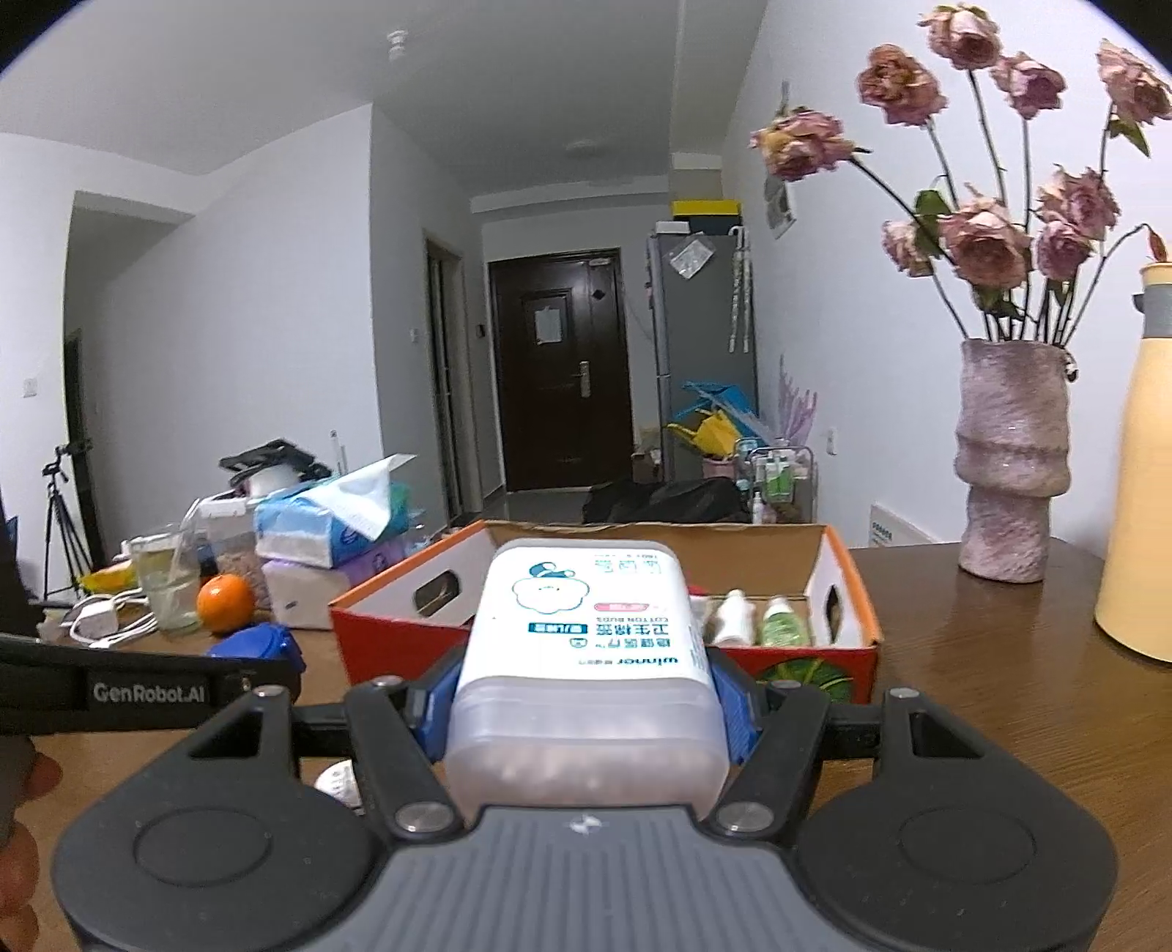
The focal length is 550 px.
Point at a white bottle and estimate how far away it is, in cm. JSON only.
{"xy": [584, 692], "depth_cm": 10.3}
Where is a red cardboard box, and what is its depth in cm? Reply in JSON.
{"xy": [404, 629], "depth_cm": 30.0}
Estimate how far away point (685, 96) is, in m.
2.247
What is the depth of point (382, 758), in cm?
6.9
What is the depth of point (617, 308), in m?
4.348
